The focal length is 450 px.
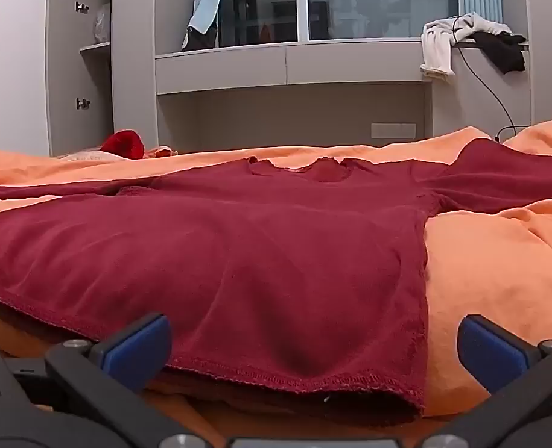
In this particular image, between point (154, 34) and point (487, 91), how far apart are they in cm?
167.5

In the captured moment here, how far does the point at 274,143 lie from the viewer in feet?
8.61

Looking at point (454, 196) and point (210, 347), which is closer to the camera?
point (210, 347)

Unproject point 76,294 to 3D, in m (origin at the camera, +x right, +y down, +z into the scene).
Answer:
(-0.133, 0.047, 0.275)

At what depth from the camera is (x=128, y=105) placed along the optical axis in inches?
87.70

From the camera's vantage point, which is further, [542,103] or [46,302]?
[542,103]

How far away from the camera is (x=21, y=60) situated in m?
1.88

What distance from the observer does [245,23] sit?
2731 mm

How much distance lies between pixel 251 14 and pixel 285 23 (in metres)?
0.24

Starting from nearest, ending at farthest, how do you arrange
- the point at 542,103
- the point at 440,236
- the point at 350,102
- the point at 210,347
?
the point at 210,347 → the point at 440,236 → the point at 542,103 → the point at 350,102

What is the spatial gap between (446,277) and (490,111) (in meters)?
1.88

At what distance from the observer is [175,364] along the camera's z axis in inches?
9.20

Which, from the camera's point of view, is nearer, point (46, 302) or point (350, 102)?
point (46, 302)

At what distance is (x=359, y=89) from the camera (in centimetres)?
243.6

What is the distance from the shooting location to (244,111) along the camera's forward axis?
2.61 m

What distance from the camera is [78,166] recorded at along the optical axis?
825 millimetres

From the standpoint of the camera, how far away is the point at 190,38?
2.23 meters

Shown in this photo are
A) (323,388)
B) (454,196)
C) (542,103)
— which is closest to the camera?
(323,388)

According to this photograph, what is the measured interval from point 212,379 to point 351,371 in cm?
8.0

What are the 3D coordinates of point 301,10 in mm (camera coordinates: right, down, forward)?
(136, -1319, 2534)

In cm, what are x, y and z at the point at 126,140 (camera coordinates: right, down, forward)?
(-55.8, -30.6, 157.2)

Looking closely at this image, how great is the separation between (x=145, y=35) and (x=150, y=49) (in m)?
0.08

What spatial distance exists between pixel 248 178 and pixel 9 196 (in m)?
0.36
